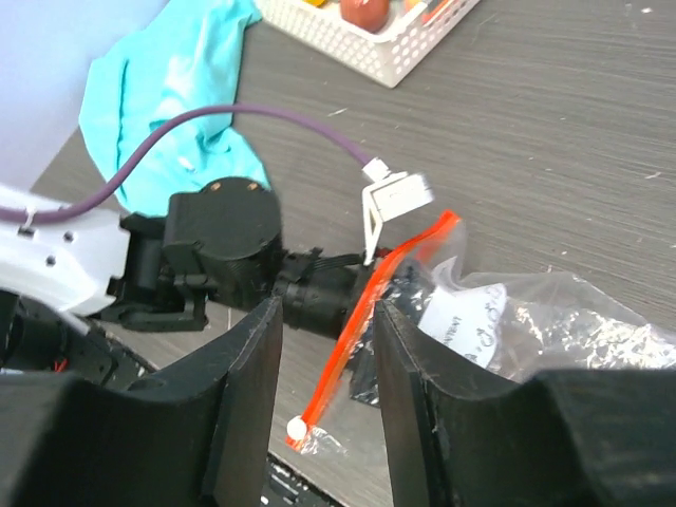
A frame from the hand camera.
* **the zip-top bag at 570,329 distance from the point at 654,277 (cm):** 8
* **the point at 464,268 / the point at 312,245 distance (cm):** 16
* **the point at 654,277 camera distance (cm):** 35
* **straight-line distance the point at 552,229 to the point at 404,188 (cm):** 19
* **sensor-to-zip-top bag at 570,329 distance (cm):** 36
